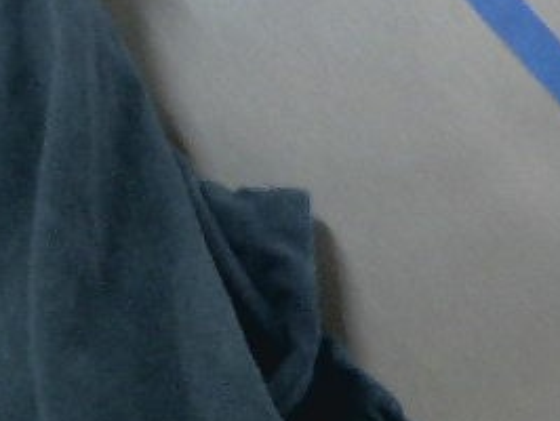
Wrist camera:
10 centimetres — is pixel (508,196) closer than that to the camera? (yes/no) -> No
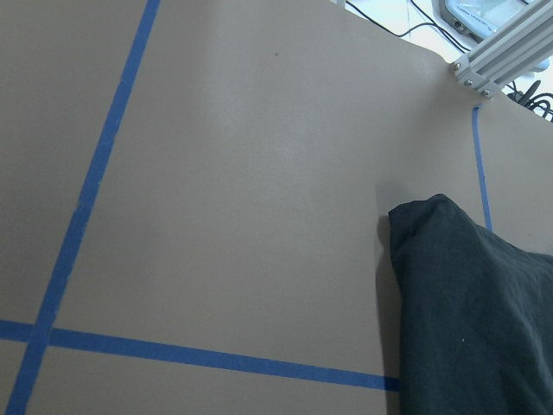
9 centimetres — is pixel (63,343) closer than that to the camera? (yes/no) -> No
